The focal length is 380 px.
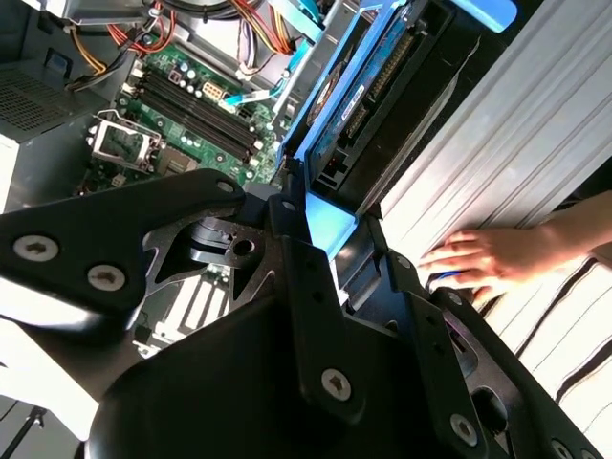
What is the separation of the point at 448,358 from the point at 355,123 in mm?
87

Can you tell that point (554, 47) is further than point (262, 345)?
Yes

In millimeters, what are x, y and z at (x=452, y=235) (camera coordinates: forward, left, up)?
(498, -196, -10)

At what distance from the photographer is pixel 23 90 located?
352 millimetres

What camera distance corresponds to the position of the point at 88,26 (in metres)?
0.388

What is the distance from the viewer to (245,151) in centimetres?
43.5

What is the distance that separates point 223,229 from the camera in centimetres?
10.5

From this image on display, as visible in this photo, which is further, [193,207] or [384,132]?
[384,132]

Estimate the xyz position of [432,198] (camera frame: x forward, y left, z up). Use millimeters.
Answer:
(481, -163, 37)

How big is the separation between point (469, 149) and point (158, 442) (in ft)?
1.538

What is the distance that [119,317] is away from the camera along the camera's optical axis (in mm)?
63

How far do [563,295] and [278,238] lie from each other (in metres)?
0.584

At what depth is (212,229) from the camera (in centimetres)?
10.4

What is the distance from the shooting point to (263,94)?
359mm

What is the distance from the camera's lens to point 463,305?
0.383 ft

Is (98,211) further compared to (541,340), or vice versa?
(541,340)

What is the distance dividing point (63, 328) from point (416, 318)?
0.242 feet

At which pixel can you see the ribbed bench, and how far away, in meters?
(535, 125), 0.431 meters
